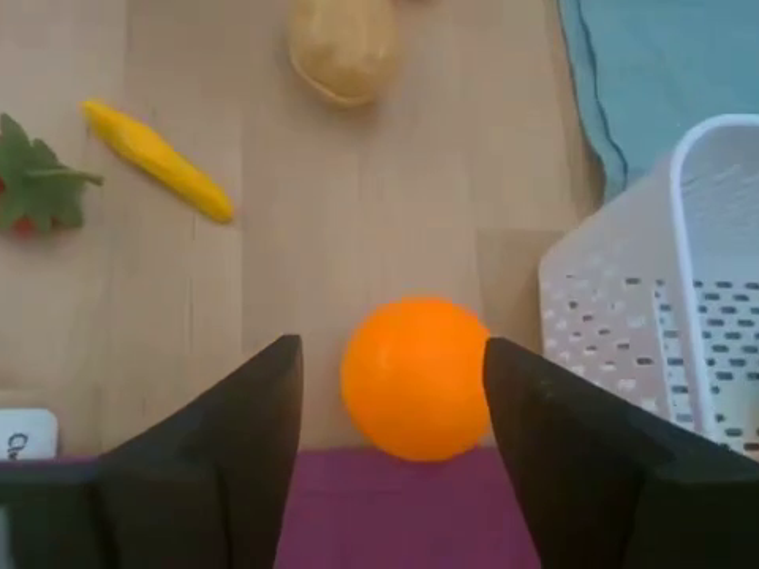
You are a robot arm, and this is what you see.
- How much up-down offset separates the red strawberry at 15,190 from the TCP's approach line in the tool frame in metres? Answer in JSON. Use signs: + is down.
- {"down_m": -0.025}
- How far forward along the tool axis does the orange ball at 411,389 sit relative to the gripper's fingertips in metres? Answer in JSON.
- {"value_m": 0.036}
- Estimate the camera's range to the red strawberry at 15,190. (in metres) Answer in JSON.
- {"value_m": 0.163}
